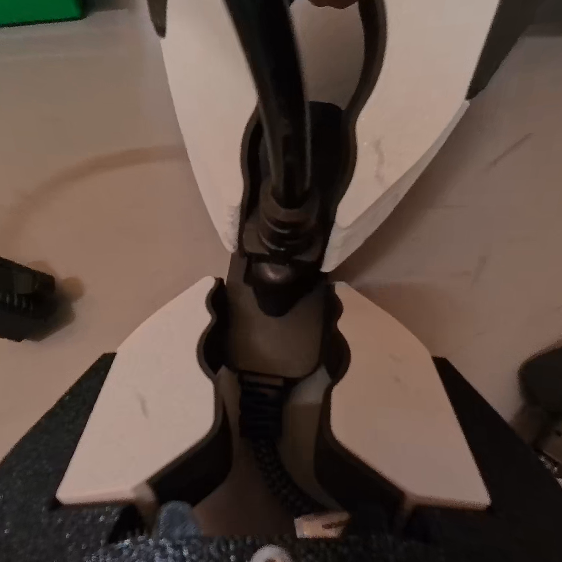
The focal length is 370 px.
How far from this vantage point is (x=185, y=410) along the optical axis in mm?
74

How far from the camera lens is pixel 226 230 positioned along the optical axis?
11.0cm

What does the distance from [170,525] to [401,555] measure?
3.4 centimetres

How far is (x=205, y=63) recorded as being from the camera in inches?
3.60

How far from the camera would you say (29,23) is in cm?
21.6

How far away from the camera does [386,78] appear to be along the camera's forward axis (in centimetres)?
9.0

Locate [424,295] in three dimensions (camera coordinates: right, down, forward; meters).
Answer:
(0.063, 0.008, 0.161)

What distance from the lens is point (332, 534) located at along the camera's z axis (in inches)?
5.00

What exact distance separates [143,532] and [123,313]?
112 millimetres

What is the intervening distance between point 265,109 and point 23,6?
22.5 cm

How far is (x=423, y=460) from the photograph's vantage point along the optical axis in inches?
2.55

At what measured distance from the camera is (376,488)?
0.062 m

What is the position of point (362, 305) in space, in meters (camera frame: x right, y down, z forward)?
(0.025, 0.008, 0.111)

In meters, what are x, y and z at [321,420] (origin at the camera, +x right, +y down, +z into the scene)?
(0.008, 0.029, 0.073)

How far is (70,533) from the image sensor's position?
52mm
